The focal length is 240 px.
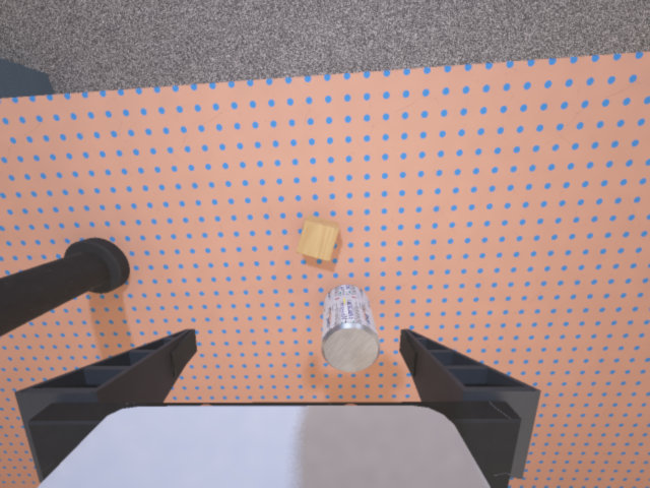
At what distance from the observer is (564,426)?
1.525 feet

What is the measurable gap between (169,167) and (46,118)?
0.174m

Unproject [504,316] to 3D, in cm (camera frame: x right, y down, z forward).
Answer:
(29.6, 12.0, 40.1)

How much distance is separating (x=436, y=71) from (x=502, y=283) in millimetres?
321

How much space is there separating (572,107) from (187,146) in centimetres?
51.2

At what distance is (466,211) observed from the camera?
13.93 inches

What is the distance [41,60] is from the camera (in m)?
0.969

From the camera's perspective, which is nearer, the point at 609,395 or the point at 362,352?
the point at 362,352

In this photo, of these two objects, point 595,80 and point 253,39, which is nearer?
point 595,80

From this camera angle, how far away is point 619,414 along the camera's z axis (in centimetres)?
45.2

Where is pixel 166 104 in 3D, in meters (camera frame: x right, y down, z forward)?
(-0.213, -0.187, 0.326)

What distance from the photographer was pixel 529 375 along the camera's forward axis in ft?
1.422

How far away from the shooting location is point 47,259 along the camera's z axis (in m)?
0.400

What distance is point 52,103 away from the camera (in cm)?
33.1

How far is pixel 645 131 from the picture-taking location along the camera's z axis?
0.316 m

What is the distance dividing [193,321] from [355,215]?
0.335 metres

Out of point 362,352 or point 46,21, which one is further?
point 46,21
